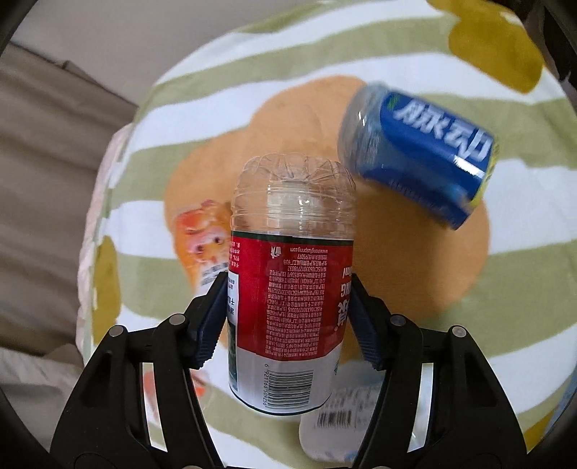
Operator: how much deeper in the frame is point (295, 137) than the red-label cup at (289, 289)
[a] 0.14 metres
[b] 0.10 metres
Robot: [b] 0.10 metres
Operator: Guess how far point (190, 329) is from the lens.
[a] 0.07 metres
[b] 0.02 metres
[c] 0.04 metres
Robot: [a] 0.07 metres
Operator: Need the camera-distance difference: point (247, 140) minus point (212, 296).
[a] 0.20 metres
[b] 0.11 metres
Robot: [b] 0.11 metres
Operator: Point (103, 187) or point (224, 223): which one is farther away from the camera?
[a] point (103, 187)
[b] point (224, 223)
Robot: [a] point (103, 187)
Operator: Camera-to-point (148, 70) range?
[a] 0.22 metres
[b] 0.10 metres
[c] 0.47 metres
Robot: [c] 0.47 metres
